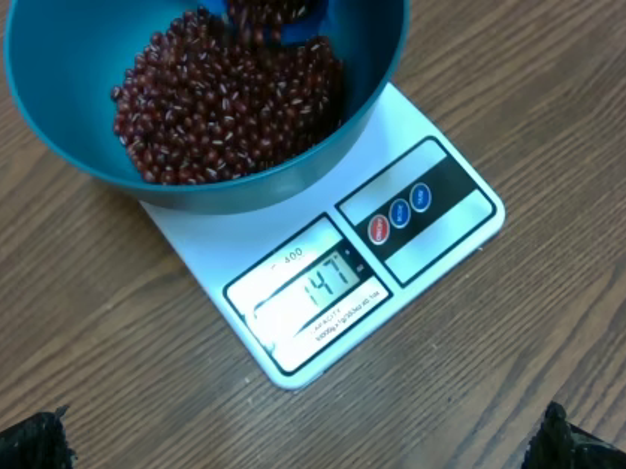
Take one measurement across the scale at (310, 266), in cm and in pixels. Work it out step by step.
Actual size: about 15.2 cm
Edge pixels: (213, 303), (442, 134)
Apparent size = sqrt((442 - 213)^2 + (303 - 134)^2) = 285 px
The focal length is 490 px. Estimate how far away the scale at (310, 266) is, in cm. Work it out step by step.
Depth = focal length * actual size / apparent size = 490 * 15.2 / 285 = 26.1 cm
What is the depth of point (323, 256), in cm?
24.9
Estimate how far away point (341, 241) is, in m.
0.250
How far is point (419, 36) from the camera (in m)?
0.309
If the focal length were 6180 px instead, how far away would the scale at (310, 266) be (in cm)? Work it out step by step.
Depth = focal length * actual size / apparent size = 6180 * 15.2 / 285 = 329.6 cm
